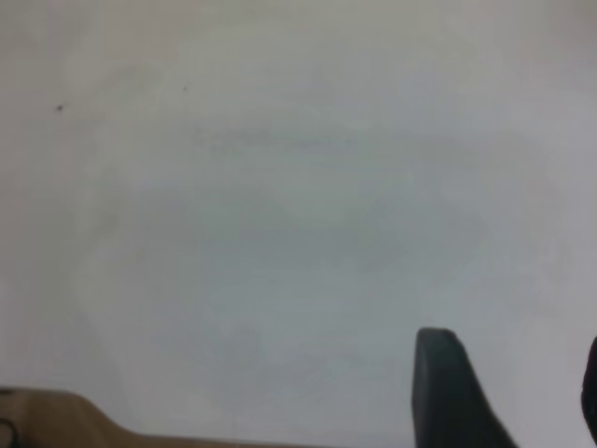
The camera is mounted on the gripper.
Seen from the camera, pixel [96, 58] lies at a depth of 0.537 metres.
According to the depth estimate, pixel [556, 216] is 0.461 metres from the camera.
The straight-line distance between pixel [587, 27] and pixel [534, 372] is 0.337 metres.
